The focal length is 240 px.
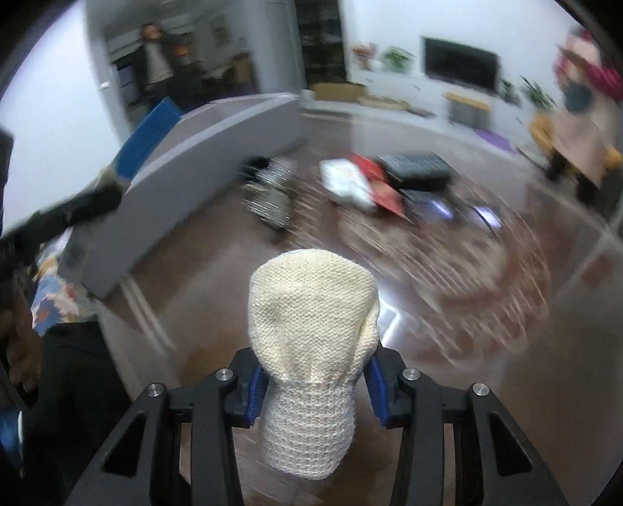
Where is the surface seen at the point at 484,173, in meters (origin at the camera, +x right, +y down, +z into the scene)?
(0.308, -0.169, 0.328)

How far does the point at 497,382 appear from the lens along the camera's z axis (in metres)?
0.14

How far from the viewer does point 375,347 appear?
8.9 cm

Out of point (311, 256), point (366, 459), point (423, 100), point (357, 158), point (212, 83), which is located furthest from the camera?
point (212, 83)

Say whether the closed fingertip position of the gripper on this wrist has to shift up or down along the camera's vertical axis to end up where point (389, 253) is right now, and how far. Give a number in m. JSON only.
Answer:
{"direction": "up", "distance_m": 0.050}

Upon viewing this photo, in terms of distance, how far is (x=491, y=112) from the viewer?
161.6 cm

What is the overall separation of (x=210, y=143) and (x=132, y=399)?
0.35m

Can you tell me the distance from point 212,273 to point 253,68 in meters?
4.07

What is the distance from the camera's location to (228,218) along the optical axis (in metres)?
0.31

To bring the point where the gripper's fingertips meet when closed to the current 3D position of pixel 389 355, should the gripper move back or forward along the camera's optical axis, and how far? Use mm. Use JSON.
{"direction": "back", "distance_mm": 39}

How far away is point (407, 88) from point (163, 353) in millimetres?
3162

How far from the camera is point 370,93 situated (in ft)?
7.98

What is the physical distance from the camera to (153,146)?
12.4cm

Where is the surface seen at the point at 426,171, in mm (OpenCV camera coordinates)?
(150, -127, 277)

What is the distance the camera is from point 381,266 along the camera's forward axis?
0.23m

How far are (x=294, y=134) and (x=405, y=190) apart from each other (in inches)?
10.73

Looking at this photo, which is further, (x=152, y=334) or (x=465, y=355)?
(x=152, y=334)

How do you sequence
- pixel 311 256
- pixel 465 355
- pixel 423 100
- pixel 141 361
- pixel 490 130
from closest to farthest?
pixel 311 256, pixel 465 355, pixel 141 361, pixel 490 130, pixel 423 100

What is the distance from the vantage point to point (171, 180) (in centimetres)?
27.7

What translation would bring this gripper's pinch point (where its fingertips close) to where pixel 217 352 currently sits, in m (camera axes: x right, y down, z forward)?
(-0.086, 0.040, 0.063)

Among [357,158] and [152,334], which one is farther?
[357,158]

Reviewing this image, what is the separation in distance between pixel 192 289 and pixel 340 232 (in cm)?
17.7

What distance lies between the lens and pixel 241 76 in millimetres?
2773

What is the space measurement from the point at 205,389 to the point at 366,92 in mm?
3384

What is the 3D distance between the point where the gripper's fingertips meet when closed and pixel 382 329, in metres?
0.09

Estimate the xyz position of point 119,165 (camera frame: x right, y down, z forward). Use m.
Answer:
(-0.127, -0.066, 0.108)

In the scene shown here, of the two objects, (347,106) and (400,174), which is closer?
(400,174)
